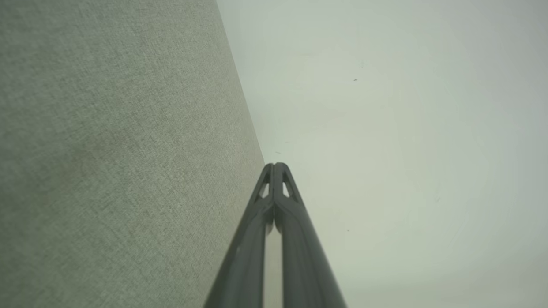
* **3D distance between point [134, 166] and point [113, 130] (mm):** 29
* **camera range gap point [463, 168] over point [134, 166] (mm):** 357
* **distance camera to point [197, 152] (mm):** 229
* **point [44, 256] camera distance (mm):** 100
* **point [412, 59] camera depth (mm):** 424
